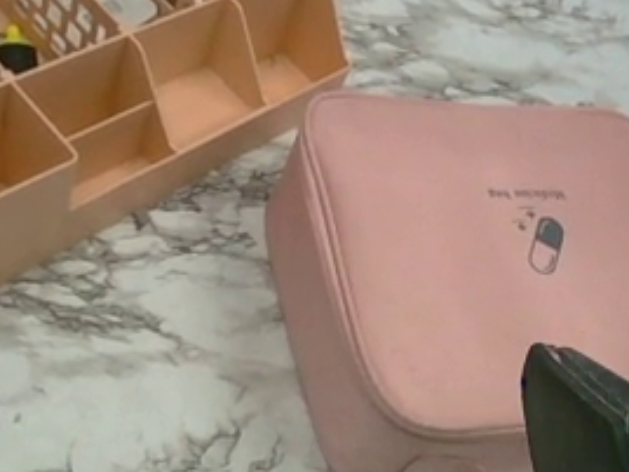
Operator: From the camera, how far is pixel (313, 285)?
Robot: 20.0 in
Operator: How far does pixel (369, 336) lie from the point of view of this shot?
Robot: 18.1 in
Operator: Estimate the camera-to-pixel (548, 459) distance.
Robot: 5.4 in
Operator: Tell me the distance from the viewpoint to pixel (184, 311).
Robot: 21.5 in
